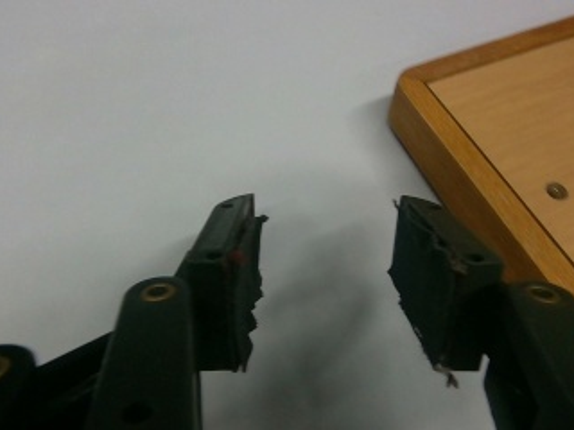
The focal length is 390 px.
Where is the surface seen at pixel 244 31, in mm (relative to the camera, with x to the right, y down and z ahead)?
(-22, -98, 206)

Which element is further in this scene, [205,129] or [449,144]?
[205,129]

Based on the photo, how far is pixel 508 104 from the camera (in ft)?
0.507

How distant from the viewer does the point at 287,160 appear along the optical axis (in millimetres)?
165

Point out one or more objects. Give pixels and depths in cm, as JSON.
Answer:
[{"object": "small round metal stud", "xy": [556, 190], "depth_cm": 13.9}, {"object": "board", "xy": [556, 153], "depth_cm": 14.5}]

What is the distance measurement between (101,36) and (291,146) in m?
0.129

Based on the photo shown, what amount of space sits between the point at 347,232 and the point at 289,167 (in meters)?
0.037

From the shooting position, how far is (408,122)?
0.159m

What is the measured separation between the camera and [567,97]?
0.157 m

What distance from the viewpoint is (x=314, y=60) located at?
193 millimetres

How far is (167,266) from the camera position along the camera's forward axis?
0.467ft

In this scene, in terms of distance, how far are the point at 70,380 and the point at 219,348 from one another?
0.090ft

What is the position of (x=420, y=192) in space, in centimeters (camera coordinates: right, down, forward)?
(5.4, -0.9, 15.6)

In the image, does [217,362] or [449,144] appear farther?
[449,144]

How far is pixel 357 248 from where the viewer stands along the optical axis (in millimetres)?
145

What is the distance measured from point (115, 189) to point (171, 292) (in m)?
0.104

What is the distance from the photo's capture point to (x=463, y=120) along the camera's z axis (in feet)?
0.493

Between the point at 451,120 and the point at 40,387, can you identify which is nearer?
the point at 40,387
